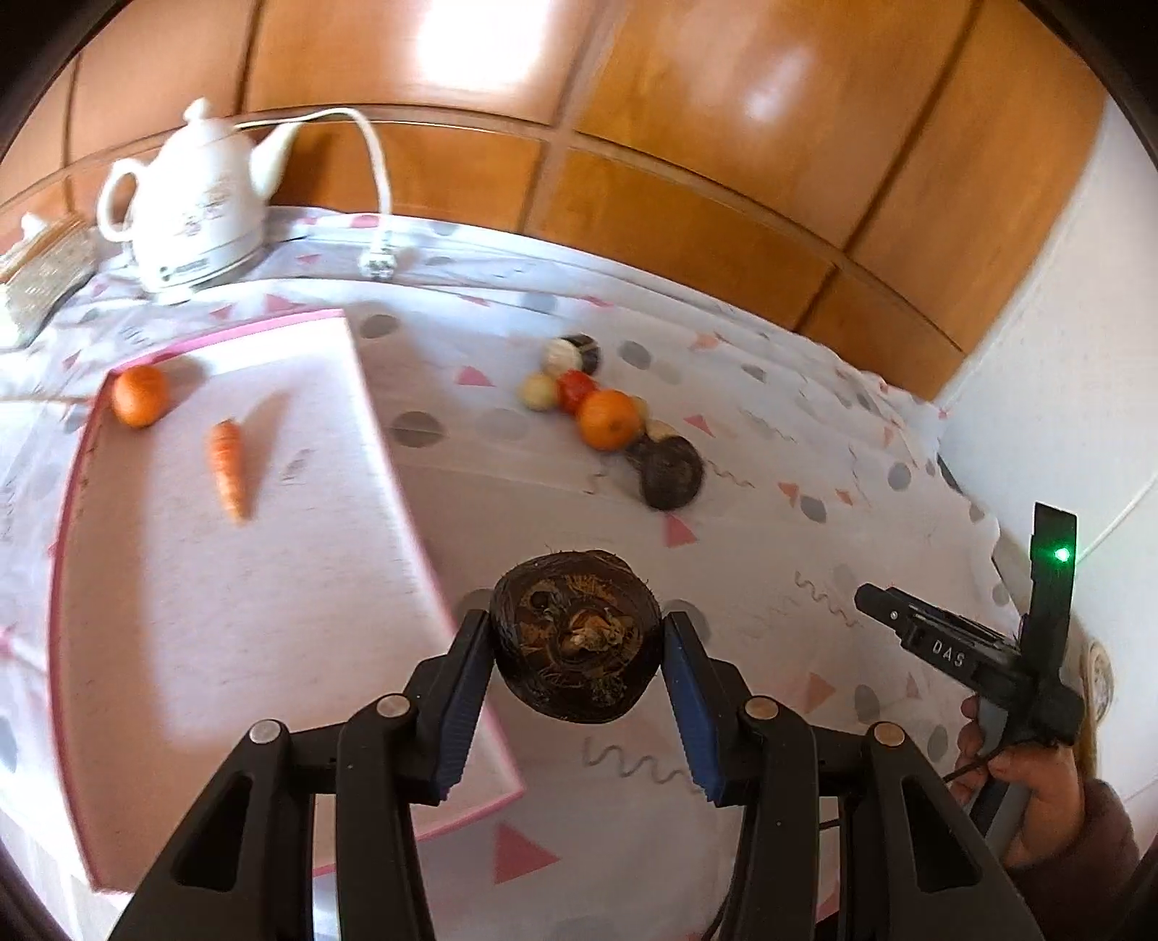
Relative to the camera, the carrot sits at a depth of 0.171 meters.
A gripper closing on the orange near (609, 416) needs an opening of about 0.039 meters.
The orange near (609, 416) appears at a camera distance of 0.267 meters.
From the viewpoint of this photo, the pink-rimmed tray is 0.153 meters away.
